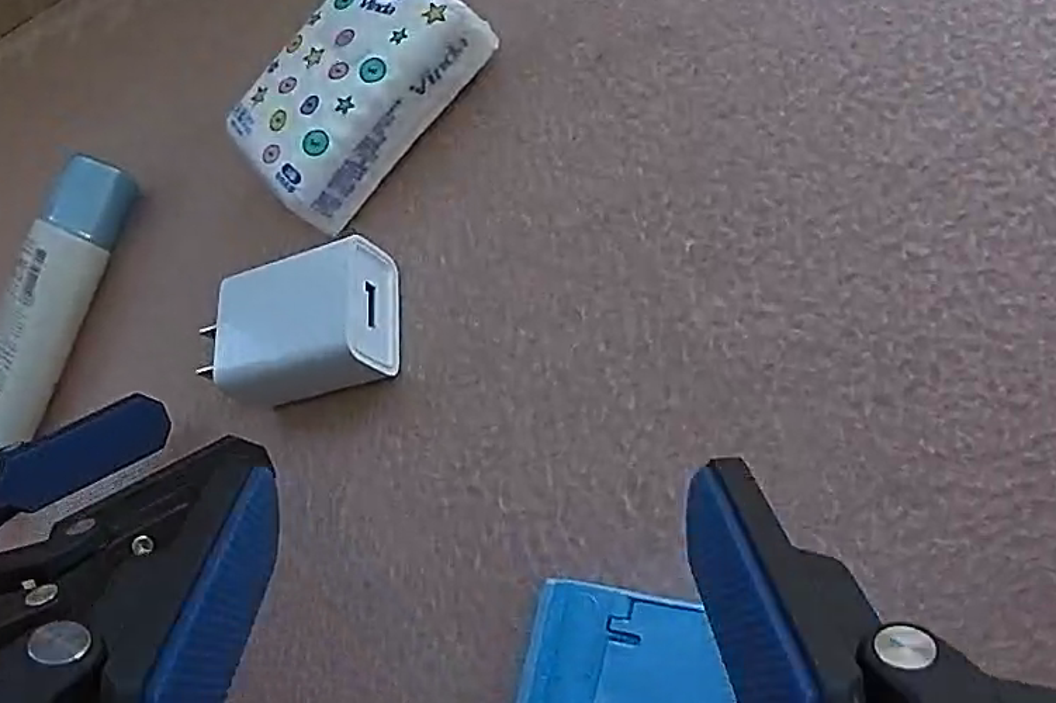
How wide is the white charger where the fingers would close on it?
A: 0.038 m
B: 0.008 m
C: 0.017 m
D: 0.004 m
A
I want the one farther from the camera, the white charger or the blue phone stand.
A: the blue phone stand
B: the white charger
B
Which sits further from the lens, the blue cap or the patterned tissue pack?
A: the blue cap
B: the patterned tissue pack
A
